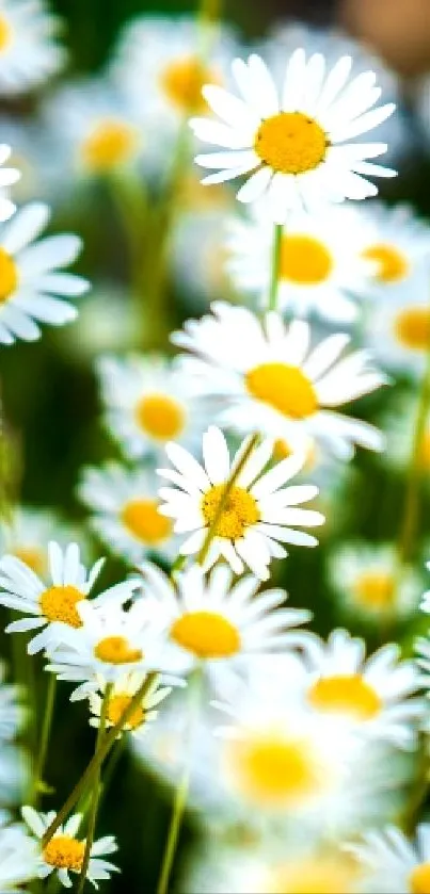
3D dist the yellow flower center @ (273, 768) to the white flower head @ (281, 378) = 7.4 centimeters
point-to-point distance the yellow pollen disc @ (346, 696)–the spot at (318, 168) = 9.5 centimeters
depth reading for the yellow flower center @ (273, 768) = 37.9 centimeters
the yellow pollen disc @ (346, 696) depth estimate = 41.0 centimeters
